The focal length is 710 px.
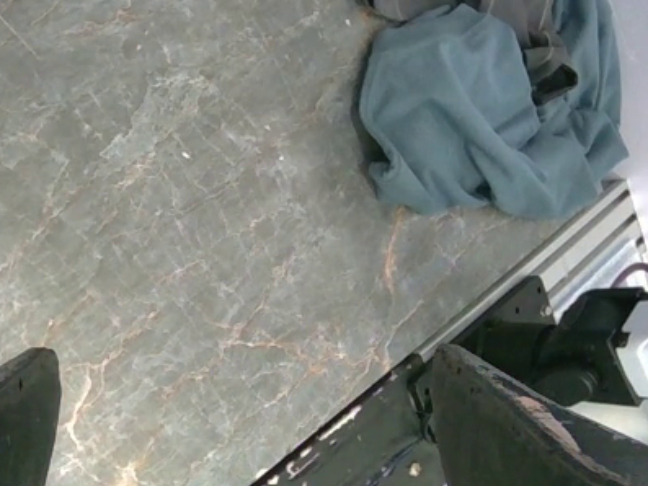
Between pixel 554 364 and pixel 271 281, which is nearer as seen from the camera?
pixel 271 281

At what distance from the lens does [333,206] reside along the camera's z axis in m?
0.551

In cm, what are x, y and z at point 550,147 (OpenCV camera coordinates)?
(20.2, -8.5, 66.1)

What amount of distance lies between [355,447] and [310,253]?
15.6 cm

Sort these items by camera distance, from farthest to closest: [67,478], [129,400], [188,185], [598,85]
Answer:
[598,85] > [188,185] > [129,400] > [67,478]

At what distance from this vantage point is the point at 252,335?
494 mm

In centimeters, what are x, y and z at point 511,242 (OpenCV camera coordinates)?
(17.7, 0.0, 69.5)

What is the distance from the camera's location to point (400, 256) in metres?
0.594

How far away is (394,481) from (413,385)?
0.079 metres

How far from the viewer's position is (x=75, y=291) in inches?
16.25

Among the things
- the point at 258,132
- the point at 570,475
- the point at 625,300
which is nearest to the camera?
the point at 570,475

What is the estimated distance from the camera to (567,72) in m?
0.666

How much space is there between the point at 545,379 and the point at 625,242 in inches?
13.16

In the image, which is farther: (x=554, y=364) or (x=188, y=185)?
(x=554, y=364)

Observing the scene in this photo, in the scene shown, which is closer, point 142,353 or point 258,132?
point 142,353

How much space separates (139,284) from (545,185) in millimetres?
377

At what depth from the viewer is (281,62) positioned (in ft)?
1.727

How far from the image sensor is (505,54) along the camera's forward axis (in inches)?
24.03

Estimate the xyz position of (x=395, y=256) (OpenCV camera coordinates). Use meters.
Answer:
(0.058, 0.012, 0.591)

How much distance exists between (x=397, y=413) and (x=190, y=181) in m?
0.260

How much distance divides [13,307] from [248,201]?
0.590 ft

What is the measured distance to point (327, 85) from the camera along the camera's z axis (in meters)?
0.554

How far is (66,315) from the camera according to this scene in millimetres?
408
